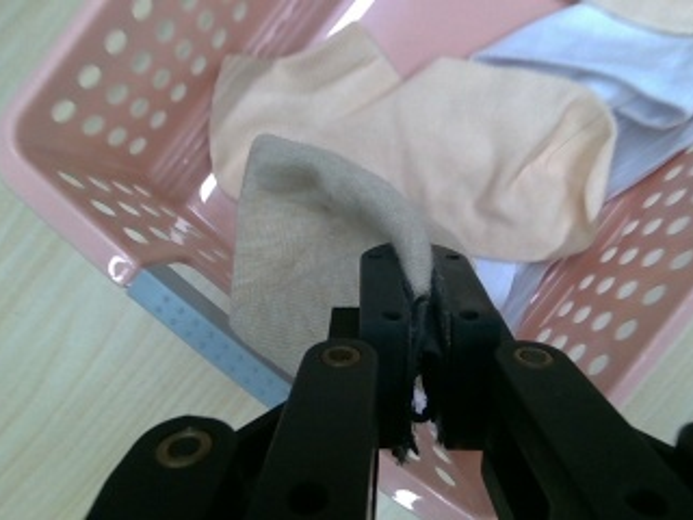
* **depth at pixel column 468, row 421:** 0.08 meters
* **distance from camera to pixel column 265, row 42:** 0.22 meters
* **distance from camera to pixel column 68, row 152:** 0.18 meters
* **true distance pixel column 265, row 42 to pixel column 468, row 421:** 0.20 meters
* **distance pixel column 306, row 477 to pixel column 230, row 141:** 0.19 meters
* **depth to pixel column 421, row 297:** 0.10 meters
